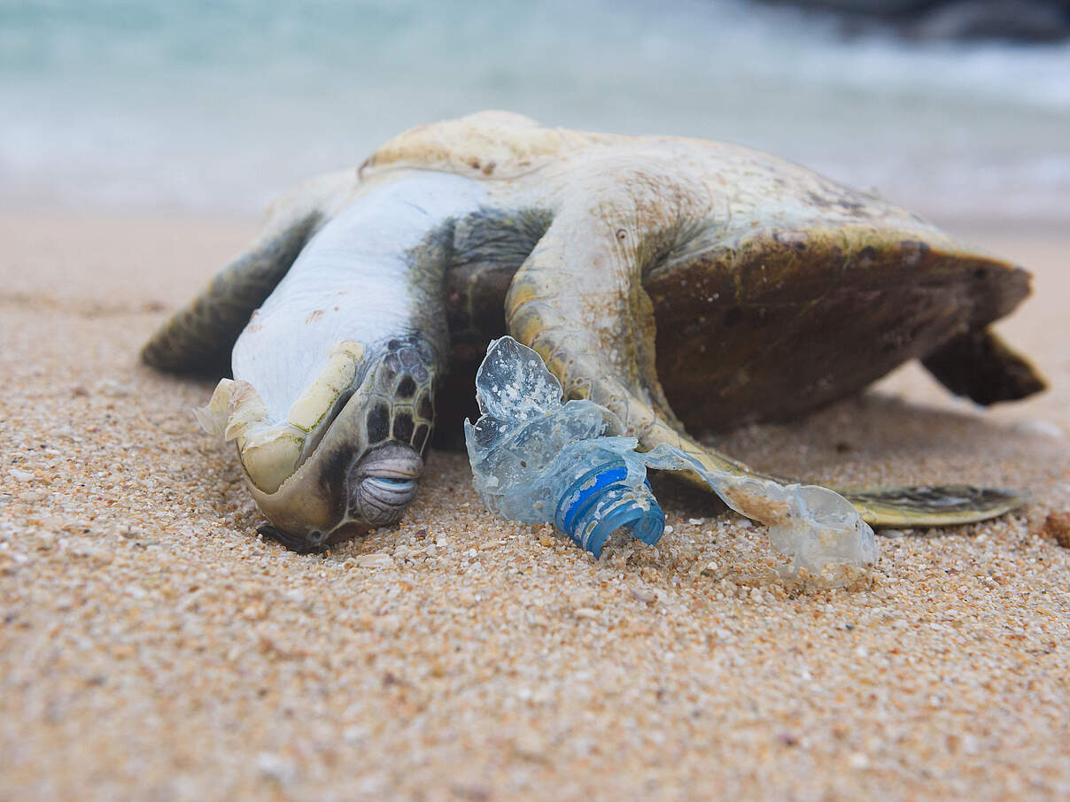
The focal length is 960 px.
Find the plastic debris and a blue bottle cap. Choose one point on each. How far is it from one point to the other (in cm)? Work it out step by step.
Plastic debris: at (612, 474), depth ≈ 27.7 cm
Blue bottle cap: at (608, 509), depth ≈ 27.5 cm
Difference in the image plane ≈ 1.0 cm
Depth difference = 27.7 − 27.5 = 0.2 cm
Total distance = √(difference in the image plane² + depth difference²) = √(1.0² + 0.2²) = 1.0 cm
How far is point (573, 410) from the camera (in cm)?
28.9
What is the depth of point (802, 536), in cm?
28.0
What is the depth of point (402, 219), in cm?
35.8
